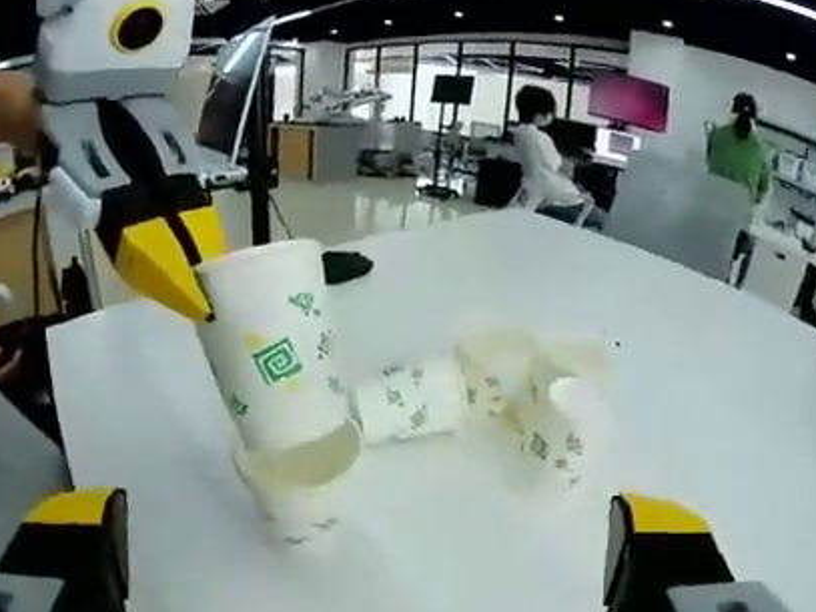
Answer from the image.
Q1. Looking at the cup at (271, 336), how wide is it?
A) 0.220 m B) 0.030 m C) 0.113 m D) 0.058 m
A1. D

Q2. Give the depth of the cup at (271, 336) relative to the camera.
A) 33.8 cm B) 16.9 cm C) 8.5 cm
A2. B

